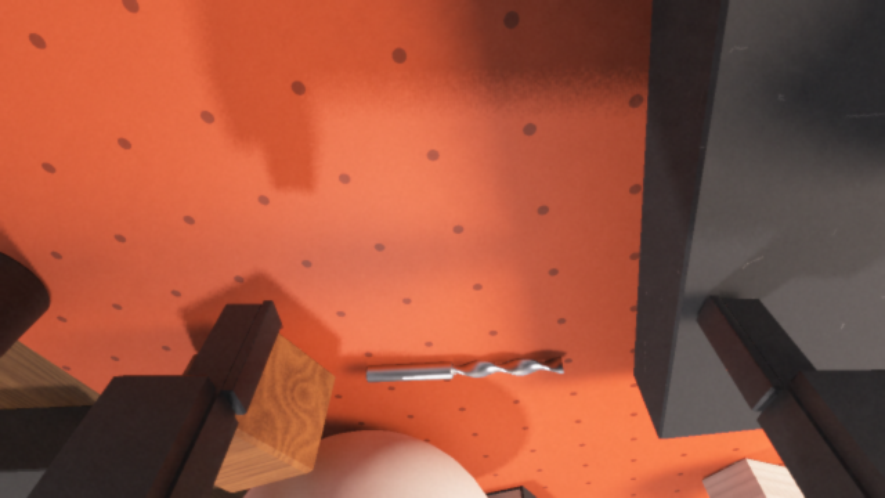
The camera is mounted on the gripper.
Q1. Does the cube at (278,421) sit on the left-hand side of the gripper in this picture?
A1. Yes

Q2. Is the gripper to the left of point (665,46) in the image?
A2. Yes

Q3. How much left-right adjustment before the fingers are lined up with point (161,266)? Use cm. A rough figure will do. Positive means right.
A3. -11

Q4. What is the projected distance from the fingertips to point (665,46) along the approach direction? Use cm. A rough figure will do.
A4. 2

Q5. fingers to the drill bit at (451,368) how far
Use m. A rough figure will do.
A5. 0.07

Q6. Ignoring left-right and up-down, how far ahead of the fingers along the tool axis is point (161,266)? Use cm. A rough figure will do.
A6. 3

